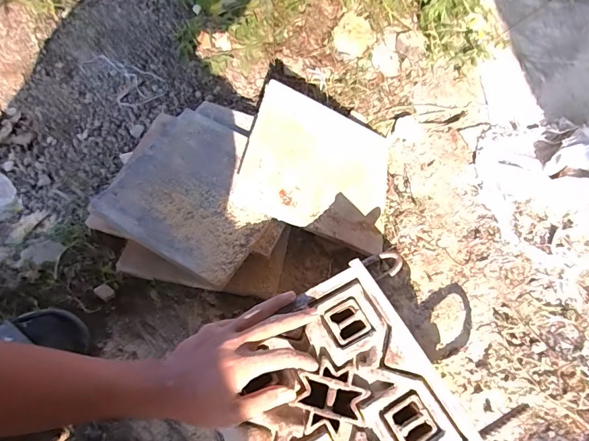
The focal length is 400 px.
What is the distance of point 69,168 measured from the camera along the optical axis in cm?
73.9

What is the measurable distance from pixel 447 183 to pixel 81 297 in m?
0.635

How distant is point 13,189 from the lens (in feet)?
2.343

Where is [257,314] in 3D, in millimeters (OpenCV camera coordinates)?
(-41, 105, 443)

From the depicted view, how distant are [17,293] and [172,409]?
14.71 inches

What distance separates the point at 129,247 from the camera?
617 millimetres

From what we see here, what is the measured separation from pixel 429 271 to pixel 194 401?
0.408 metres

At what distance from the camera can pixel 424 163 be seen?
0.737 metres

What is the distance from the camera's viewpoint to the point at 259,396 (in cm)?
40.4

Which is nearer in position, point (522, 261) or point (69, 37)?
point (522, 261)

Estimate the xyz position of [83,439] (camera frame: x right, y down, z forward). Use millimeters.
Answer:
(-276, 288, 523)

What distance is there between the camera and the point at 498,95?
810 millimetres

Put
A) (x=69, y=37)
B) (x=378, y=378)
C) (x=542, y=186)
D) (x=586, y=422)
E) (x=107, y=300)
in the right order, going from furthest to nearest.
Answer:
1. (x=69, y=37)
2. (x=542, y=186)
3. (x=107, y=300)
4. (x=586, y=422)
5. (x=378, y=378)

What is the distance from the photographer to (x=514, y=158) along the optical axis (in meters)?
0.726

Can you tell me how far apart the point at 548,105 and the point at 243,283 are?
69.9 cm

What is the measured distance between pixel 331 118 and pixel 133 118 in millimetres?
384

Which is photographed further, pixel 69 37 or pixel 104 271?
pixel 69 37

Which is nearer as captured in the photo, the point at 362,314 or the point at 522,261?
the point at 362,314

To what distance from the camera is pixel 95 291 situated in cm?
61.5

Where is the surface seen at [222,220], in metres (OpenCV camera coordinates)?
(-0.109, 0.001, 0.602)

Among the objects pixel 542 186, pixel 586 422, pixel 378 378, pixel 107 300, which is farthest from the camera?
pixel 542 186

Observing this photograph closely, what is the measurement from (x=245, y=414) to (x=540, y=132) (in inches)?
28.51

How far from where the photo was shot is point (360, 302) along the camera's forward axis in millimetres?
473
